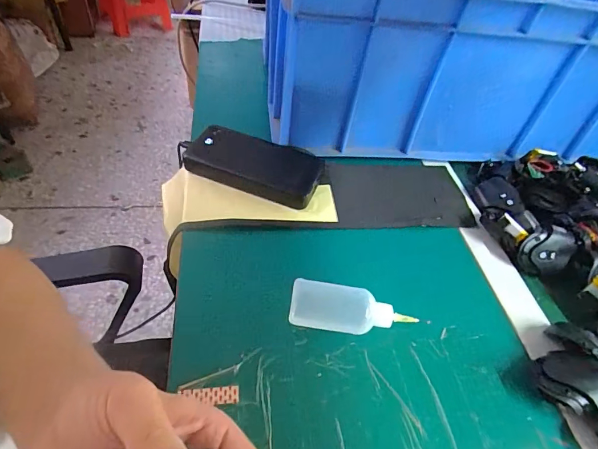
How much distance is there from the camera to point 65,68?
2.224 m

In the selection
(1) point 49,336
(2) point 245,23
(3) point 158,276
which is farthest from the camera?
(3) point 158,276

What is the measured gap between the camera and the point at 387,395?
11.46 inches

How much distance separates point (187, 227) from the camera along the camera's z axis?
38.9 centimetres

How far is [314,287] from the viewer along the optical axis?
12.43 inches

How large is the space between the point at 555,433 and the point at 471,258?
0.170 m

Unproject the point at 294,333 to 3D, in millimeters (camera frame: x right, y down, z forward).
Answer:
(-4, 92, 318)

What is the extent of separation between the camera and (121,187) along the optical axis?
4.790 feet

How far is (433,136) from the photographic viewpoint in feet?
1.600

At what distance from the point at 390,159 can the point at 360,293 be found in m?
0.242

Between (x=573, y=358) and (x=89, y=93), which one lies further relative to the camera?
(x=89, y=93)

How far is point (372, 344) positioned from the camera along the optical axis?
0.315 metres

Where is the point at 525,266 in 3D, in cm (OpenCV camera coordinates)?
(23.4, 4.3, 38.9)

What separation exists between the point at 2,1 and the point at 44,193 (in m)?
1.412

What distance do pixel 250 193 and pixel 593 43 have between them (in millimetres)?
417

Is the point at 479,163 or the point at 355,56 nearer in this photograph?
the point at 355,56

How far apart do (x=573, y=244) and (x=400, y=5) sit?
296 mm

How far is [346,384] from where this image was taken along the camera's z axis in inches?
11.55

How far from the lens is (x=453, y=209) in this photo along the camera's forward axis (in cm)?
44.0

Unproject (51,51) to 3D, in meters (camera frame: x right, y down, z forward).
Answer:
(-1.425, -0.994, 2.168)

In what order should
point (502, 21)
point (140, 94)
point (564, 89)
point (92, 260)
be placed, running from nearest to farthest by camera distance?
point (502, 21)
point (564, 89)
point (92, 260)
point (140, 94)

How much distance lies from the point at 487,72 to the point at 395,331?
1.057 ft

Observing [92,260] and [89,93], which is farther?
[89,93]
